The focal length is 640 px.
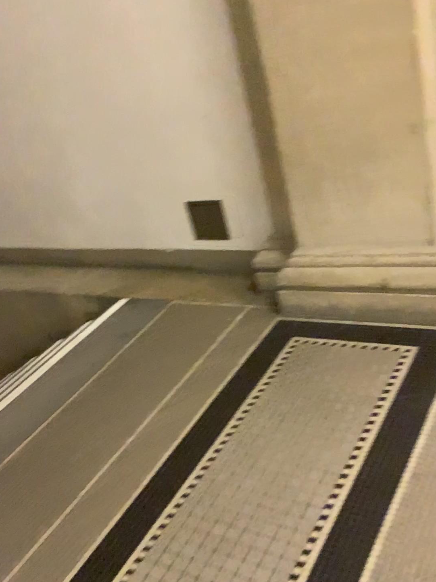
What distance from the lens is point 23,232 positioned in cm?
393

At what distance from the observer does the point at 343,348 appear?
2413 millimetres

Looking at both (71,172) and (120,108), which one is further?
(71,172)

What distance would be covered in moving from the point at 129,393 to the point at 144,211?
1.17 meters

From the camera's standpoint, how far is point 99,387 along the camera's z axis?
259cm

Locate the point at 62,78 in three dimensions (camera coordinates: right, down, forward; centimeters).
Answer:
(-76, -104, 314)

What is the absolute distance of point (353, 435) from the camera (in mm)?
1972

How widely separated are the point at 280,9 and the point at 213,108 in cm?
70

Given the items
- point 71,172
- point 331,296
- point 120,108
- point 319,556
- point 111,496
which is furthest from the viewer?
point 71,172

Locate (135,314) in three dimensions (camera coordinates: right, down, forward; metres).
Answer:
(-0.40, 0.11, 3.09)

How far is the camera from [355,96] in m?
2.18

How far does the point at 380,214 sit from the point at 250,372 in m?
0.75

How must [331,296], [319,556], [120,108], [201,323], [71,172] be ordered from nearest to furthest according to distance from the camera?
[319,556] < [331,296] < [201,323] < [120,108] < [71,172]

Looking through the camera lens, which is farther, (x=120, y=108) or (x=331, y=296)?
(x=120, y=108)

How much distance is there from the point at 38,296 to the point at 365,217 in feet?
6.92

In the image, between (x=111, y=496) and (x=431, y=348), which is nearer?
(x=111, y=496)

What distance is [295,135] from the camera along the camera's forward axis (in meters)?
2.37

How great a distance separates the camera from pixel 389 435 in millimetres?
1931

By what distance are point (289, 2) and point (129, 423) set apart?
1.54m

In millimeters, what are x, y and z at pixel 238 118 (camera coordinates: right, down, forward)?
(87, -747, 2776)

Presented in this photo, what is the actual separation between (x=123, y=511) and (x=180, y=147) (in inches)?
68.0

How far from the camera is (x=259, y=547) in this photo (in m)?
1.67

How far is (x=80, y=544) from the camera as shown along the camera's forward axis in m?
1.83
